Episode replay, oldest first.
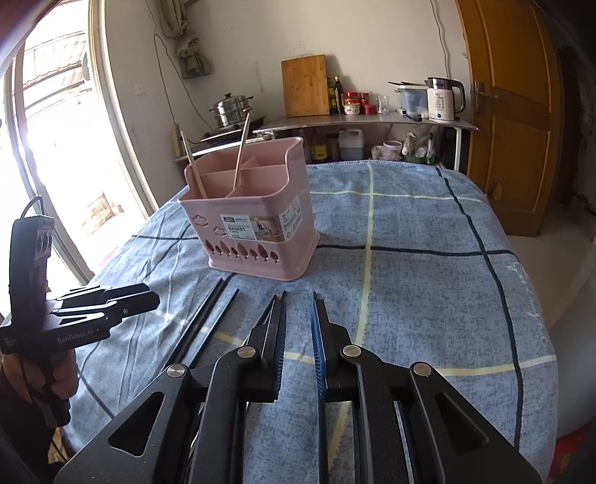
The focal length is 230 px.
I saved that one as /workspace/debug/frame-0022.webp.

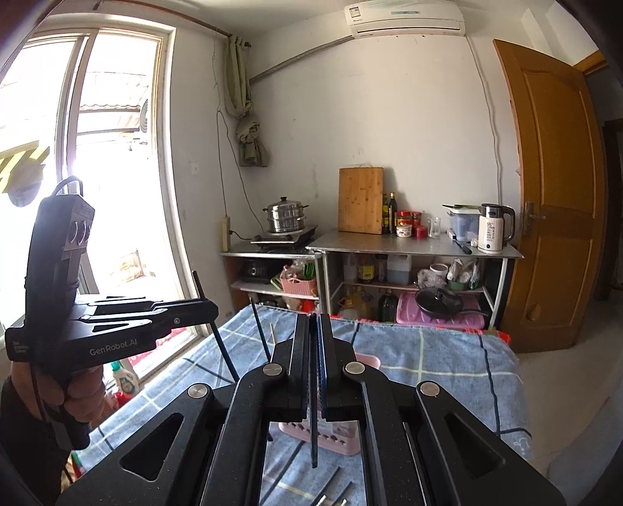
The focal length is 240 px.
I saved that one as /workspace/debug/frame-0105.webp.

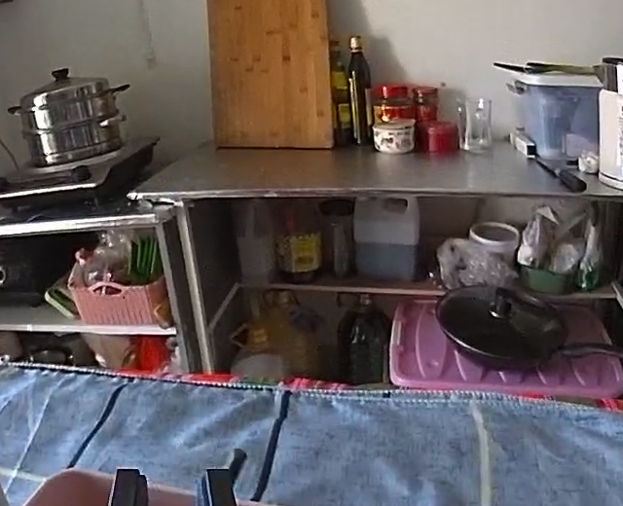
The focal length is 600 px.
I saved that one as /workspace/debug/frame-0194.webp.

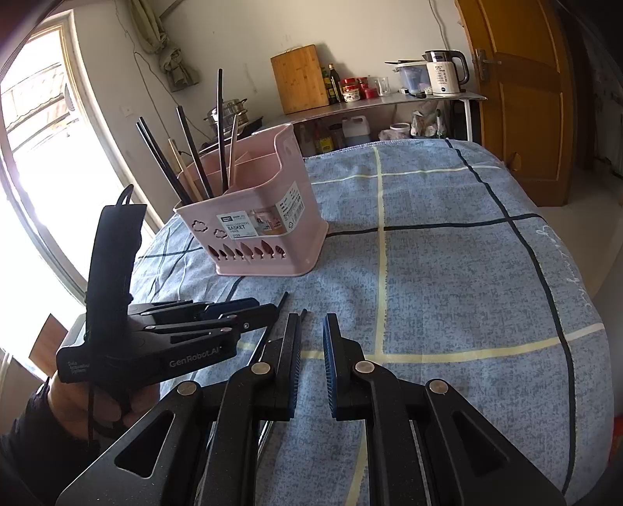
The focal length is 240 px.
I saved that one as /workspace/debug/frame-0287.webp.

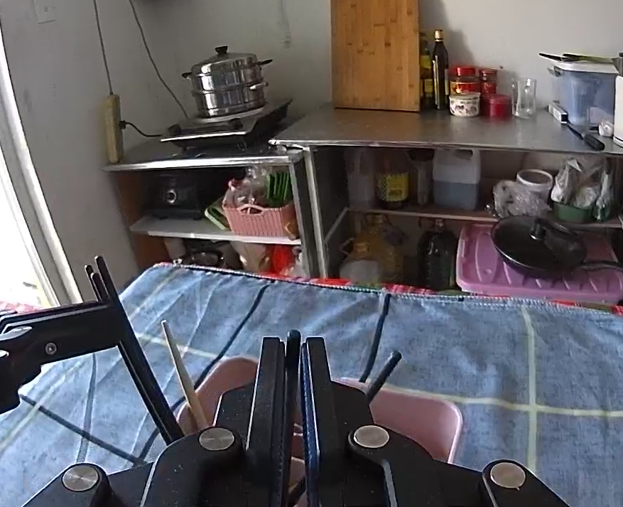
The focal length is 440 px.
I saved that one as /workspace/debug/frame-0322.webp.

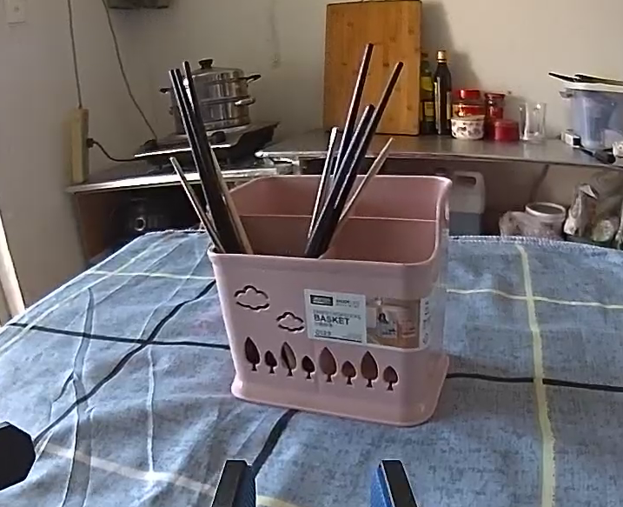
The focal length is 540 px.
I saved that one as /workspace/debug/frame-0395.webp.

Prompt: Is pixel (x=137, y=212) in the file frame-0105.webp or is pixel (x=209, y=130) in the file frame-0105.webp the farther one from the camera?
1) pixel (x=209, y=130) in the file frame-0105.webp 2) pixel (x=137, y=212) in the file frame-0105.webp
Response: 2

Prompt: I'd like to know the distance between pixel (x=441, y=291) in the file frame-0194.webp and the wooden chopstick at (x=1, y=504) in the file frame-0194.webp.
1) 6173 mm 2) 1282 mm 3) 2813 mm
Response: 2

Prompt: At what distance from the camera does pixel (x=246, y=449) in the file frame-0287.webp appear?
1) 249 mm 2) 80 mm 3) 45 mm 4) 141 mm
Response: 3

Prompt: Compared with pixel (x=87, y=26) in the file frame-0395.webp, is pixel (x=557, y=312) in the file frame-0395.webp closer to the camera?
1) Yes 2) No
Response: 1

